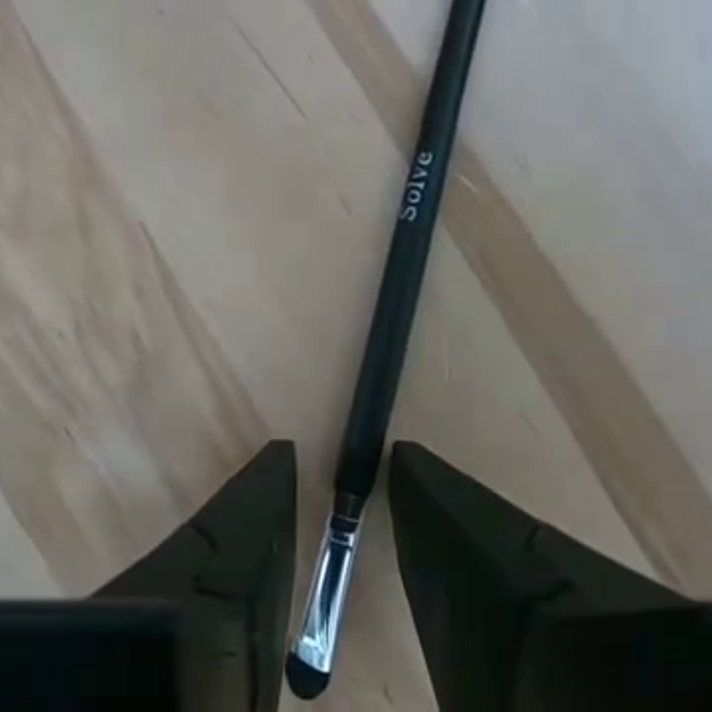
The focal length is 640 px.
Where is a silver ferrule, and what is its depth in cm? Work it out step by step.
Location: (313, 649)
Opposite edges: (310, 666), (341, 517)
Size in pixels = sqrt((341 - 310)^2 + (666 - 517)^2) = 152 px
True size: about 2.5 cm
Depth = focal length * true size / size in pixels = 640 * 2.5 / 152 = 10.5 cm
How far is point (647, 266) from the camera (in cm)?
10.4
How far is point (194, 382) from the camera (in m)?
0.107
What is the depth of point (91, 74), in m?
0.106
